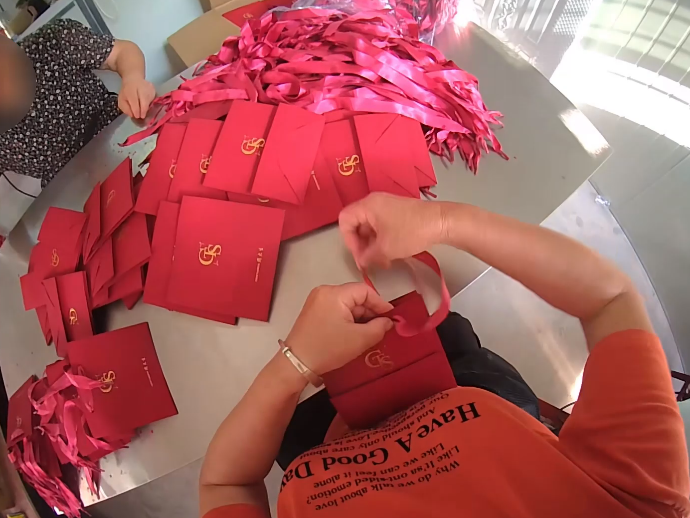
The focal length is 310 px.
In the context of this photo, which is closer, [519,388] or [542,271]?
[542,271]

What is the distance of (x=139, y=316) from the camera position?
0.38m

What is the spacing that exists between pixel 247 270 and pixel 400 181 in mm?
227

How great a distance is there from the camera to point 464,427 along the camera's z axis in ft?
0.70

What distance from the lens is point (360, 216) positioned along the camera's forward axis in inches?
12.27

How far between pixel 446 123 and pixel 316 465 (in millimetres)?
476

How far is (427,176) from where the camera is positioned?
1.341ft

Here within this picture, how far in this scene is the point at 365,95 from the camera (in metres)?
0.40

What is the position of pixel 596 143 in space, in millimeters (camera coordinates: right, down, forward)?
(533, -252, 453)

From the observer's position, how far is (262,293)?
1.189ft

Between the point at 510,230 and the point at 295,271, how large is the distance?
258 mm

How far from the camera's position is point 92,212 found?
0.37 m

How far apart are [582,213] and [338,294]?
1.64 m

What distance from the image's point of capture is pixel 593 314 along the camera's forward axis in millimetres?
213

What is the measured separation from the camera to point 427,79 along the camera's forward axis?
0.40 meters

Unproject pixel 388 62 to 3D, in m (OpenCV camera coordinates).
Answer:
(0.064, -0.296, 0.391)

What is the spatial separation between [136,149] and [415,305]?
0.56 meters

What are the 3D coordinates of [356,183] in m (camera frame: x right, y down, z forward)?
(0.015, -0.100, 0.400)

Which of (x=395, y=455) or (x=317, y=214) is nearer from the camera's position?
(x=395, y=455)

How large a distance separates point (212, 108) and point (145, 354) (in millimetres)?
387
